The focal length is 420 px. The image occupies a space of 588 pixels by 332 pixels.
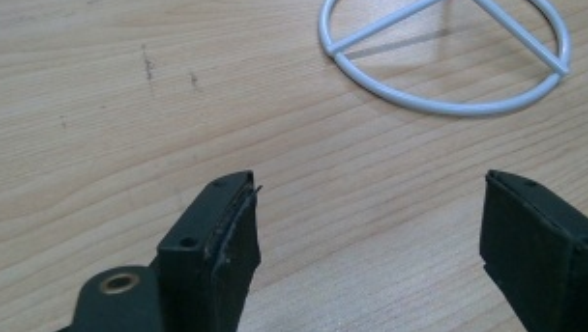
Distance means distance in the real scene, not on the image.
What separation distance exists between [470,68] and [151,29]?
0.579 feet

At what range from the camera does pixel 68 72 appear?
227 mm

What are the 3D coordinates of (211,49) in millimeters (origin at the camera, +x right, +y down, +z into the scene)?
(-44, -63, 232)

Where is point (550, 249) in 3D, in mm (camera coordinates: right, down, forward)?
(46, 15, 72)

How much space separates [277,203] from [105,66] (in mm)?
127

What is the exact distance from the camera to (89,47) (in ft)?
0.782

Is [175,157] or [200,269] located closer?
[200,269]

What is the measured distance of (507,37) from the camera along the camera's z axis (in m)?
0.225

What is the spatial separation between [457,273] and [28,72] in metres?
0.230

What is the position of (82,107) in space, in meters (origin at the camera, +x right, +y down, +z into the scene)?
(-0.102, -0.028, 0.212)

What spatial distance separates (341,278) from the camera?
15.2cm

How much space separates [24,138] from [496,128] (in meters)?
0.217

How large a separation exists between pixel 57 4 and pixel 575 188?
0.973ft

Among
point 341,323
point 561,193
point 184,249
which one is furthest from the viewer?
point 561,193

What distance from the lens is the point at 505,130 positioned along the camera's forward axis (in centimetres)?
18.7

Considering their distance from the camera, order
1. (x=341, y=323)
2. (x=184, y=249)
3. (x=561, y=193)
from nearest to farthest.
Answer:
(x=184, y=249)
(x=341, y=323)
(x=561, y=193)

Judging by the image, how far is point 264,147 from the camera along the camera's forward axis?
190 mm

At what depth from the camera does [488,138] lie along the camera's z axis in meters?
0.186

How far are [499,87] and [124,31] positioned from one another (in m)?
0.205

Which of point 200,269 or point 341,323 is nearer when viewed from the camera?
point 200,269

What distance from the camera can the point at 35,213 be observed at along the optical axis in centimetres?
17.7

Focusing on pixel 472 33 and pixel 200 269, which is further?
pixel 472 33

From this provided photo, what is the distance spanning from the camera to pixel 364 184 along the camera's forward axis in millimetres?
175
